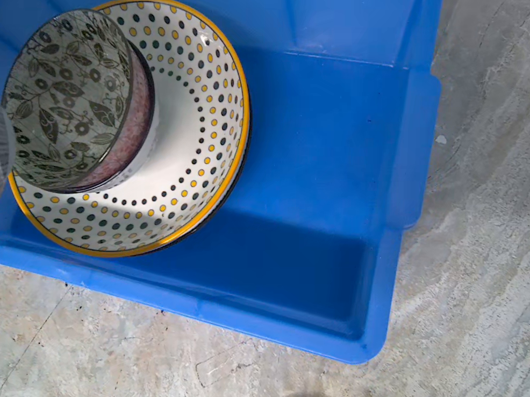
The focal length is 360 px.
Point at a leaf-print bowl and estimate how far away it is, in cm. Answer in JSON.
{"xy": [80, 85], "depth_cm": 28.9}
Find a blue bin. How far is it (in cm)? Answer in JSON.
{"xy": [284, 271], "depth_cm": 30.3}
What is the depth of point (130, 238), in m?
0.28
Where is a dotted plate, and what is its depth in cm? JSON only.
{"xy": [120, 221], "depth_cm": 29.9}
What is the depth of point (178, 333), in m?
0.31
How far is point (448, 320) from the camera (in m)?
0.28
